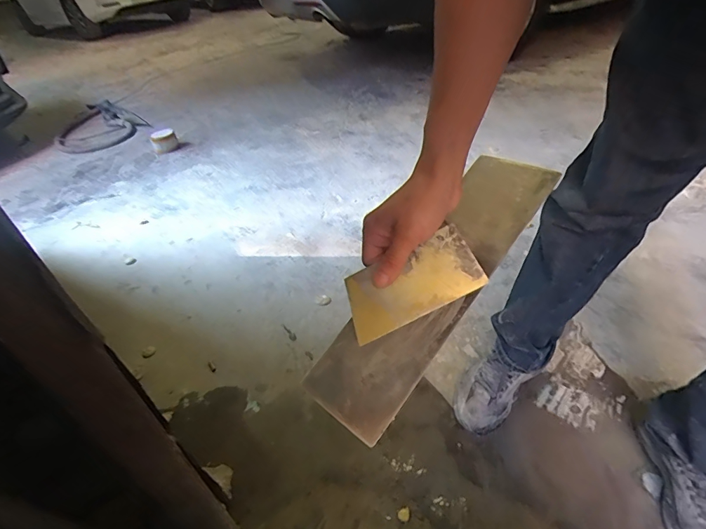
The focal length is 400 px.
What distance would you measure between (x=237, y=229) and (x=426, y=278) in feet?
3.867

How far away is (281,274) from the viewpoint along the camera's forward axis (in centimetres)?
122.6

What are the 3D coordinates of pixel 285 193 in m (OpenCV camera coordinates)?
(-0.272, -0.286, 1.621)

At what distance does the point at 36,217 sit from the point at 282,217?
112.8 cm

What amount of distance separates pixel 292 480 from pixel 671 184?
764 millimetres

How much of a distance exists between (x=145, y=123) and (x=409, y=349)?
2.587m

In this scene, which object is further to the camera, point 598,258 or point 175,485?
point 598,258

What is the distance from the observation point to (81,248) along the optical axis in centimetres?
145.1

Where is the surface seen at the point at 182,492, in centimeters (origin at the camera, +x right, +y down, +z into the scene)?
(-20.4, 27.4, 48.0)

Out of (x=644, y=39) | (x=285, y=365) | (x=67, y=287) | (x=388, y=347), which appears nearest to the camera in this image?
(x=388, y=347)

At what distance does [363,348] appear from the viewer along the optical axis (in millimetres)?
394

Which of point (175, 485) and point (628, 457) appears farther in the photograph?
point (628, 457)

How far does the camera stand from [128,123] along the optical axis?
2316mm

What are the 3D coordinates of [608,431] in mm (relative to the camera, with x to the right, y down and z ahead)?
(479, 313, 750)

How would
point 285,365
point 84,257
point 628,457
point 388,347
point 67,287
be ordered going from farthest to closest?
point 84,257
point 67,287
point 285,365
point 628,457
point 388,347

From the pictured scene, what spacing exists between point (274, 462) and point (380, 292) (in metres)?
0.548

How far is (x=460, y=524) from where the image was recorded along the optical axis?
2.206 feet

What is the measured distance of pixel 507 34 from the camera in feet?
1.218

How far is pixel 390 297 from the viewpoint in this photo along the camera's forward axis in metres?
0.407

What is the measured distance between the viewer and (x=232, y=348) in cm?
102.6

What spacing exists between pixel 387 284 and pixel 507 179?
0.187 metres

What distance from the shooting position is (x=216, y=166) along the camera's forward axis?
6.221ft

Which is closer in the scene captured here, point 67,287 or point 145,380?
point 145,380
